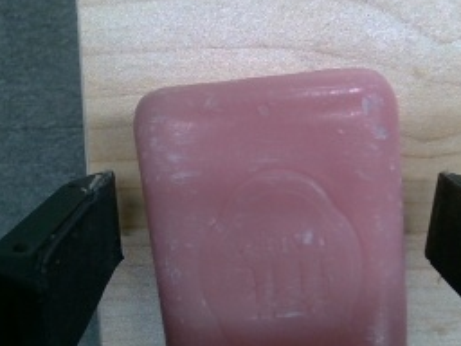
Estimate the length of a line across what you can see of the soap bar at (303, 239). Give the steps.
Real span ≈ 4.8 cm
Opposite edges: (151, 249), (401, 234)
Apparent span = √((401 - 151)² + (249 - 234)²) = 250 px
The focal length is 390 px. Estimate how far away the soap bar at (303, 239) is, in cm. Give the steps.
Distance = focal length × real span / apparent span = 390 × 4.8 / 250 = 7.5 cm
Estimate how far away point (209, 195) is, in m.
0.07
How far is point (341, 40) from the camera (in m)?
0.10
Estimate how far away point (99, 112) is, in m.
0.10
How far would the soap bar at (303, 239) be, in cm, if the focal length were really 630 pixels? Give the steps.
Distance = focal length × real span / apparent span = 630 × 4.8 / 250 = 12.1 cm
